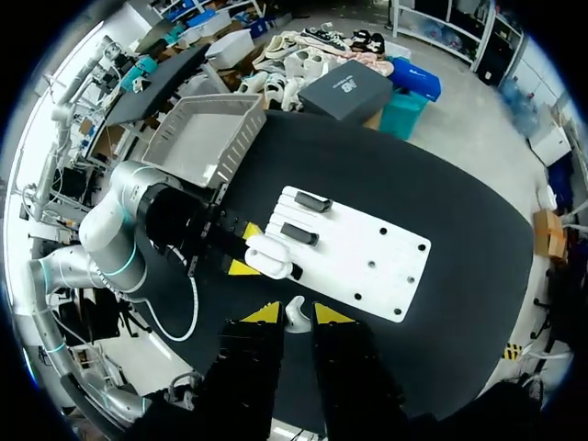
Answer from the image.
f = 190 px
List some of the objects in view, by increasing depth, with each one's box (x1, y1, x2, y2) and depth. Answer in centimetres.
white curved plastic part: [245, 234, 293, 279]; 19.1 cm
white board with holes: [266, 187, 431, 322]; 31.6 cm
black handle: [294, 192, 333, 213]; 33.0 cm
grey plastic crate: [142, 94, 266, 188]; 46.2 cm
dark grey shoe box: [299, 61, 392, 124]; 53.1 cm
white shoe: [264, 74, 287, 104]; 64.7 cm
white shoe: [281, 77, 306, 111]; 65.7 cm
white shoe: [235, 71, 269, 94]; 68.7 cm
white shoe: [253, 59, 286, 75]; 72.6 cm
blue box: [379, 89, 428, 141]; 91.0 cm

